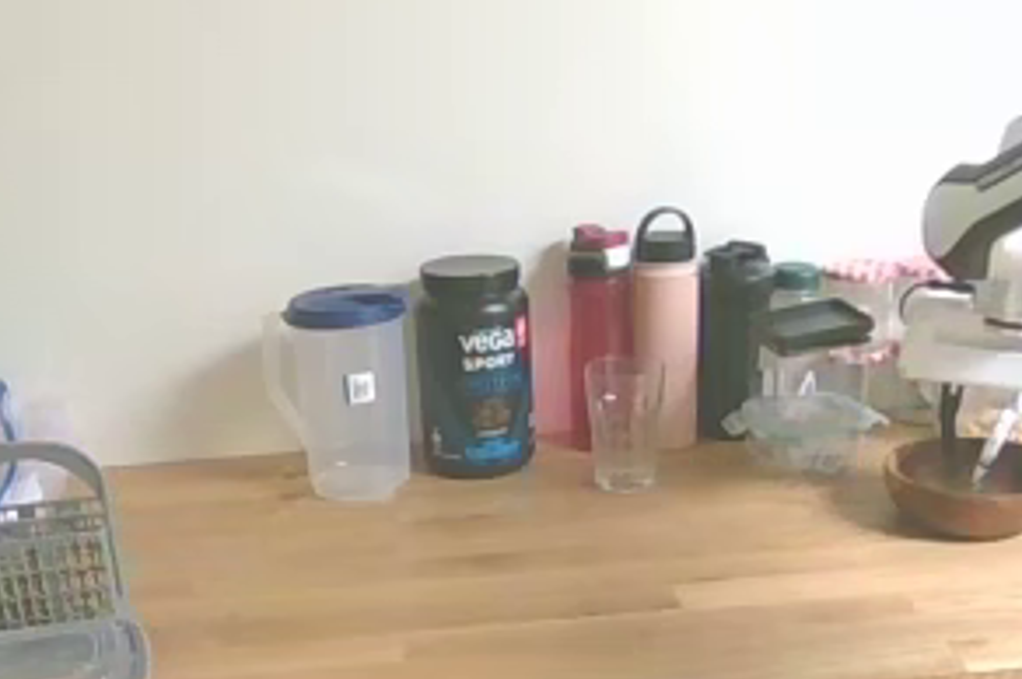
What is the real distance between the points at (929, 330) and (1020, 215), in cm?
26.2
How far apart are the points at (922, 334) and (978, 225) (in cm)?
22.0
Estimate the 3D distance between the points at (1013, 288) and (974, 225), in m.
0.161
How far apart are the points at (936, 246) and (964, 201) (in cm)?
4.8
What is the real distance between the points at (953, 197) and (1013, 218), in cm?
8.0
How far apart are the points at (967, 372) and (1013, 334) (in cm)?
5.4
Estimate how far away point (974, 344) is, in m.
1.323
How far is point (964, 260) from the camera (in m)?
1.157
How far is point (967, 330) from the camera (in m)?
1.321
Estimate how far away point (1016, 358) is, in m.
1.311
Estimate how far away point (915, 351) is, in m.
1.343
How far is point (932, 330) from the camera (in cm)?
133.3
